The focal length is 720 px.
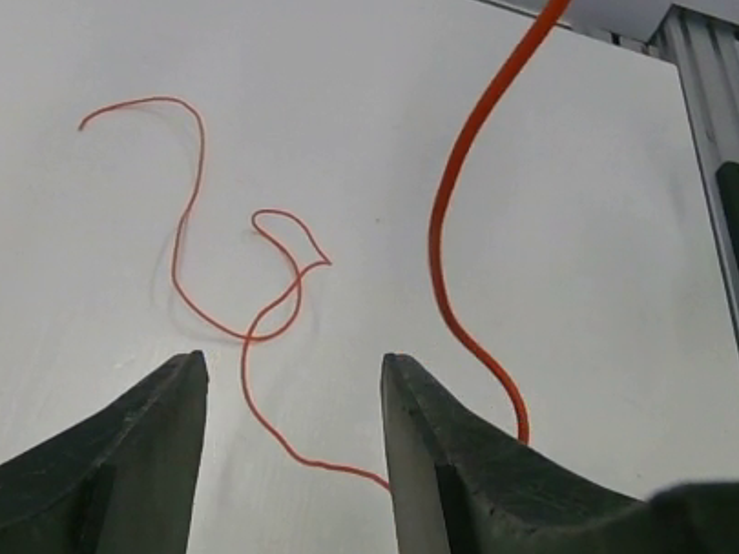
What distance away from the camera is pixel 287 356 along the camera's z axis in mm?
367

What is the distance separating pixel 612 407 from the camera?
1.338ft

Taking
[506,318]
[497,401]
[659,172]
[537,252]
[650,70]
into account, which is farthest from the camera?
[650,70]

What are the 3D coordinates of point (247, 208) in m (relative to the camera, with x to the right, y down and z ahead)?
(-0.072, -0.040, 0.418)

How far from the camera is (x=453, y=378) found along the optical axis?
389 mm

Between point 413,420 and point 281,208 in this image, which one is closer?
point 413,420

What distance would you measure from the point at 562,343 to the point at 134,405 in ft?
1.15

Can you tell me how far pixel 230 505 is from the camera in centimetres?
31.3

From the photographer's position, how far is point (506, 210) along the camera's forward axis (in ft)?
1.58

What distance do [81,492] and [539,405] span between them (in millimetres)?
345

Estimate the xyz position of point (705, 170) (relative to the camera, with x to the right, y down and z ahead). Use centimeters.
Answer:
(26.0, -8.3, 57.1)

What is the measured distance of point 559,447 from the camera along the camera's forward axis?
0.38 meters

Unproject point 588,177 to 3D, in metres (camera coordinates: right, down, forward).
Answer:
(0.157, -0.071, 0.526)

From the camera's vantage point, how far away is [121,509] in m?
0.09

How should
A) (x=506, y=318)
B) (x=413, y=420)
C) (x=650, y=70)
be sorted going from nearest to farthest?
1. (x=413, y=420)
2. (x=506, y=318)
3. (x=650, y=70)

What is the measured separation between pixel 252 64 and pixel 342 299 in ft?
0.66

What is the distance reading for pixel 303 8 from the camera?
1.821 ft

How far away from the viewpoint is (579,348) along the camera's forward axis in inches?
16.77

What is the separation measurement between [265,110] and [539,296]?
0.21 m

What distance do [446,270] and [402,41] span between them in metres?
0.23

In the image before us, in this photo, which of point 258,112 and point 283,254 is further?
point 258,112

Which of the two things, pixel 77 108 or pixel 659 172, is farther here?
pixel 659 172

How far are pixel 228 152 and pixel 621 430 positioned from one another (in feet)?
0.92
